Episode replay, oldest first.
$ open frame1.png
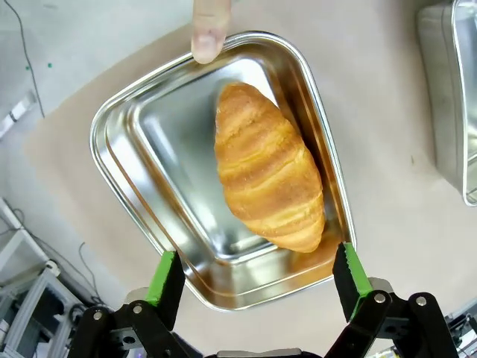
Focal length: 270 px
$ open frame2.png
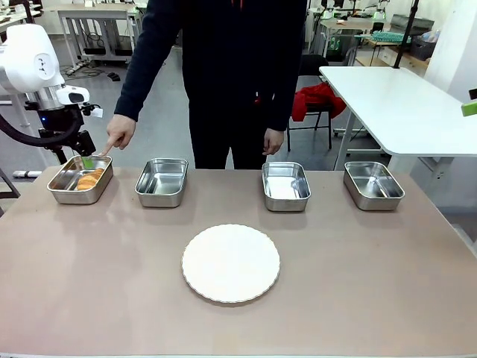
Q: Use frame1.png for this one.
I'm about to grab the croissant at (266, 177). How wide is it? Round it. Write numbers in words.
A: six centimetres
